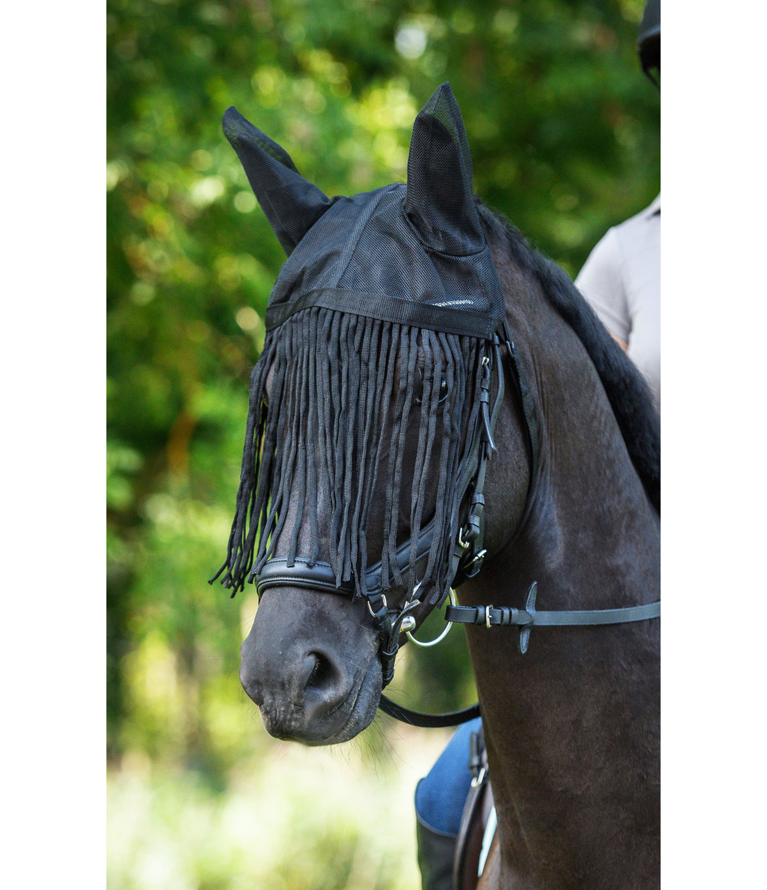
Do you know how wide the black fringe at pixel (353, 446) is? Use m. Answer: Roughly 0.324 m.
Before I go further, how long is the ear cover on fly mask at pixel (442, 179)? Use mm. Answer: 169 mm end to end.
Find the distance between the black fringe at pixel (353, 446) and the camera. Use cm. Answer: 131.1 cm.
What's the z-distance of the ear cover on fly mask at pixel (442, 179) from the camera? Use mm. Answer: 1343 mm from the camera.
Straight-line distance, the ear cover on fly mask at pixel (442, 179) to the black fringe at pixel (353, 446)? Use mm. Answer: Roughly 290 mm.
